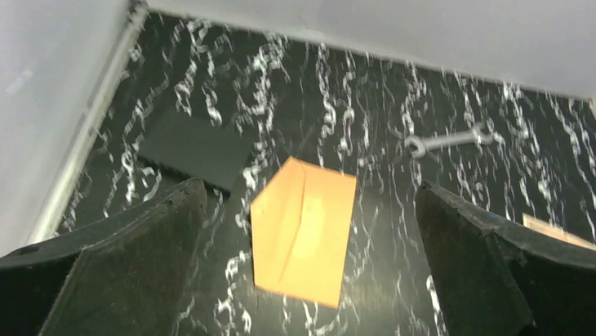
> I need to know whether the envelope near (300, 209) is less than 100cm from the hand's fingertips. Answer in JSON.
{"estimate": true}
